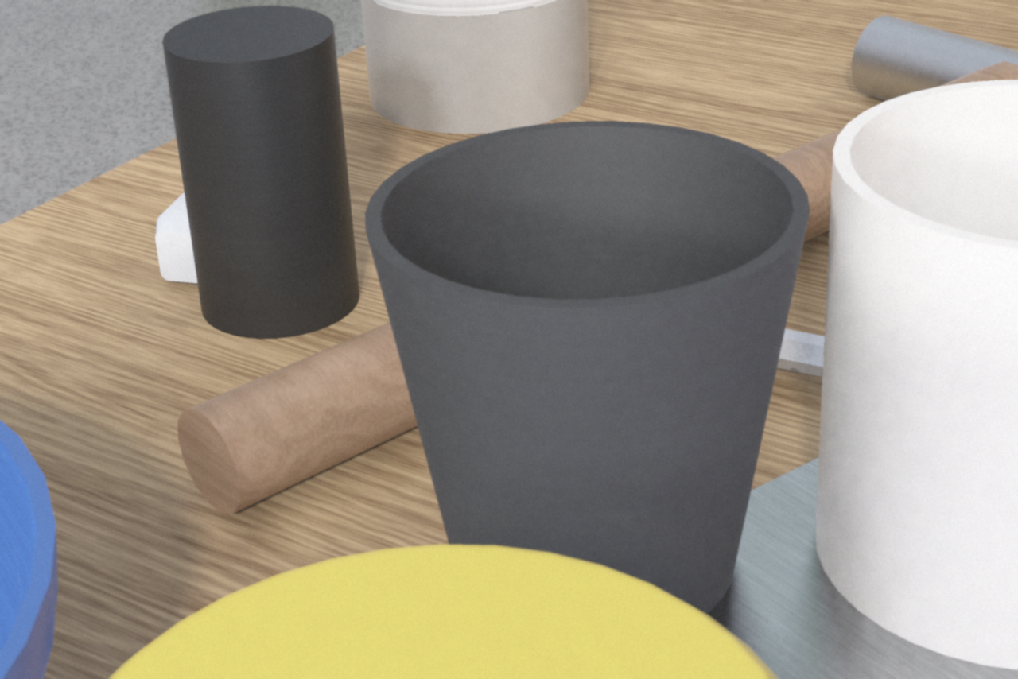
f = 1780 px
<question>distance camera the cup at <593, 382>
[centimetres]</question>
<answer>30.2 cm</answer>
<question>Tell me if the surface at <724, 586> is beyond 50 cm from the camera.</question>
<answer>no</answer>
<question>Could you estimate how far the cylinder at <264, 168> is from the camera? [centimetres]</question>
<answer>44.0 cm</answer>
<question>In this picture, how far from the camera is the surface at <907, 539>? [centimetres]</question>
<answer>33.0 cm</answer>
<question>Estimate the camera's range to the surface at <669, 452>. [centimetres]</question>
<answer>31.5 cm</answer>
<question>If you measured from the camera, would the surface at <81, 408> or the surface at <902, 464> be closer?</question>
<answer>the surface at <902, 464></answer>
<question>I need to know which of the surface at <402, 267> and the surface at <747, 107> is farther from the camera.</question>
<answer>the surface at <747, 107></answer>
